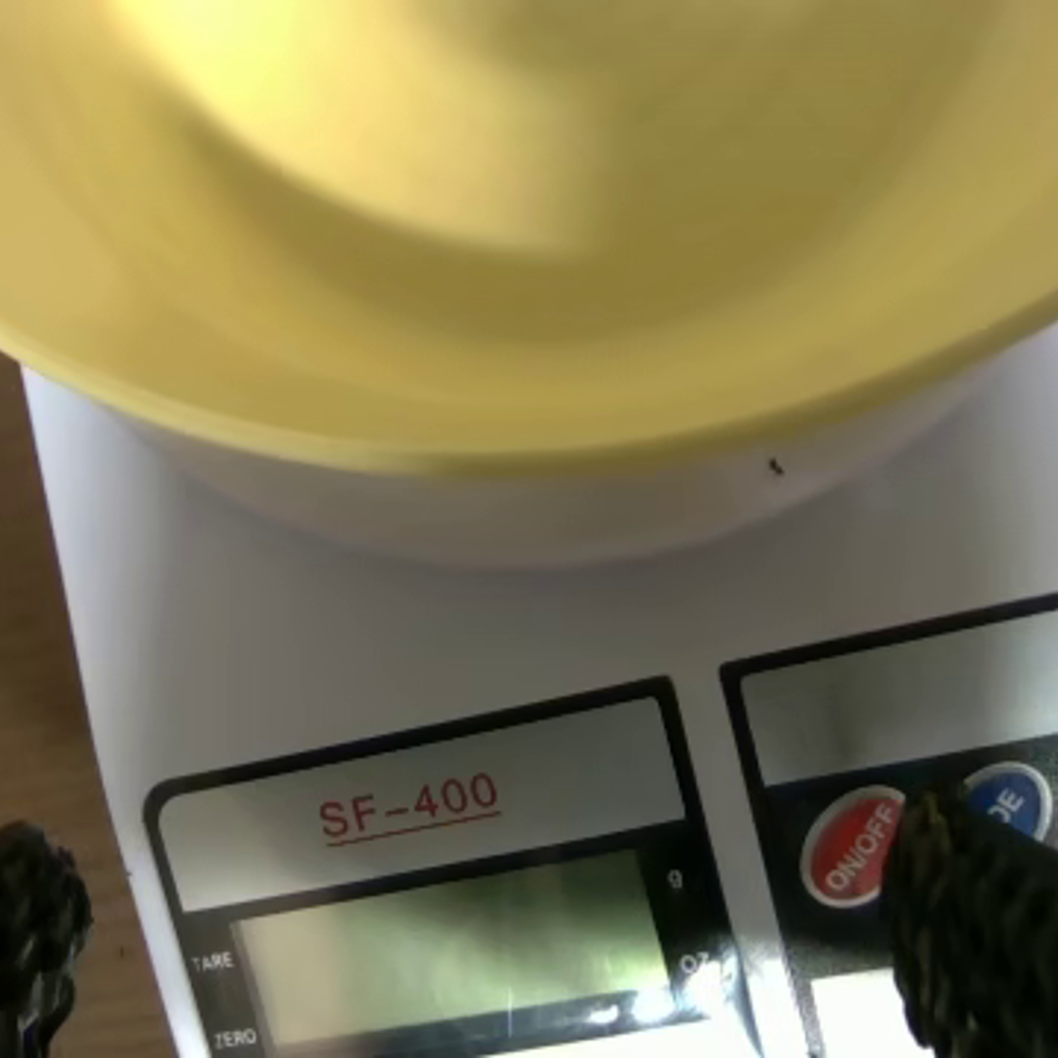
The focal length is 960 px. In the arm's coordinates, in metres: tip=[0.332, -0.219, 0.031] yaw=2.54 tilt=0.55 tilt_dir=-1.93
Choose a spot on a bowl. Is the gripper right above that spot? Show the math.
Bowl: at (527, 236)
Going straight down, the gripper lands at: (491, 829)
Gap right in the image ≈ 0.006 m
Gap up in the image ≈ 0.064 m
Image right, in the arm's axes = (cos(yaw), sin(yaw)) = (cos(2.54), sin(2.54)) = (-0.824, 0.566)
Image up, in the arm's axes = (-sin(yaw), cos(yaw)) = (-0.566, -0.824)
Move = gap right × image right + gap up × image up = 0.006 × (-0.824, 0.566) + 0.064 × (-0.566, -0.824) = (-0.041, -0.049) m
Target = tip + move = (0.332, -0.219) + (-0.041, -0.049) = (0.291, -0.268) m
Distance to move = √((-0.041)² + (-0.049)²) = 0.064 m
Lined up (within 0.02 m)? 0.064 ≥ 0.02, so no
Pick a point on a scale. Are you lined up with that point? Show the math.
Scale: at (412, 662)
Going straight down, the gripper lands at: (491, 829)
Gap right in the image ≈ -0.009 m
Gap up in the image ≈ 0.020 m
Image right, in the arm's axes = (cos(yaw), sin(yaw)) = (cos(2.54), sin(2.54)) = (-0.824, 0.566)
Image up, in the arm's axes = (-sin(yaw), cos(yaw)) = (-0.566, -0.824)
Move = gap right × image right + gap up × image up = -0.009 × (-0.824, 0.566) + 0.020 × (-0.566, -0.824) = (-0.004, -0.022) m
Target = tip + move = (0.332, -0.219) + (-0.004, -0.022) = (0.328, -0.241) m
Distance to move = √((-0.004)² + (-0.022)²) = 0.022 m
Lined up (within 0.02 m)? 0.022 ≥ 0.02, so no
